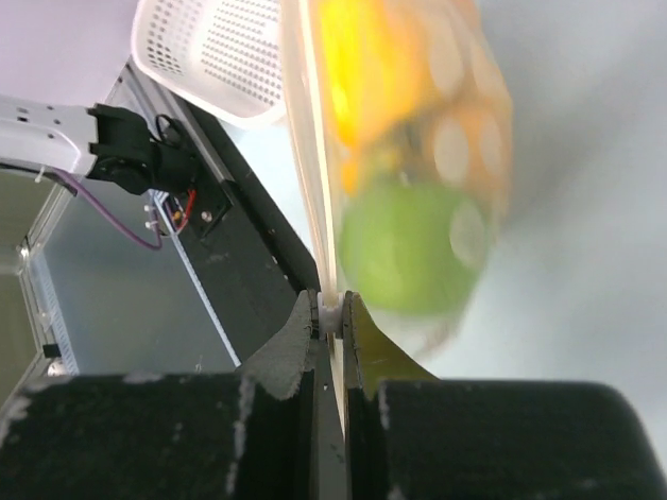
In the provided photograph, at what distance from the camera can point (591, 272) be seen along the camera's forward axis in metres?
0.318

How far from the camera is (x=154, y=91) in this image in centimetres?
67.7

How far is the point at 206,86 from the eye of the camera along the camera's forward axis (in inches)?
22.79

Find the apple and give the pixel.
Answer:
[407,250]

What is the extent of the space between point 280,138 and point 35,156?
26.5 cm

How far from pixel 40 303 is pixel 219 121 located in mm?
579

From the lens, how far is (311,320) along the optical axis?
114mm

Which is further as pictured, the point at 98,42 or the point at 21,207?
the point at 21,207

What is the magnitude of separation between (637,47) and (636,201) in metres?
0.120

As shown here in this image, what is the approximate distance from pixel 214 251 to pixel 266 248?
0.303ft

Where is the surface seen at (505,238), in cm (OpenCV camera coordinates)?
(14.7, -1.1, 35.6)

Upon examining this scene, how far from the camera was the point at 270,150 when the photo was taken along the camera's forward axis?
52.4 centimetres

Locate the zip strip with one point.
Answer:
[319, 153]

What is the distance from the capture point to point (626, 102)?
0.315m

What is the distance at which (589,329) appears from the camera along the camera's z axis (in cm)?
31.5

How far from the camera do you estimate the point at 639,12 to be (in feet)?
1.039

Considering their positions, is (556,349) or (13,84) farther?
(13,84)

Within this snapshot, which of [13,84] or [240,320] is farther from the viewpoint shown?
[13,84]

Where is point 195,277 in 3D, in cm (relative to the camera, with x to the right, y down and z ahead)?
(-18.9, 3.7, 56.7)
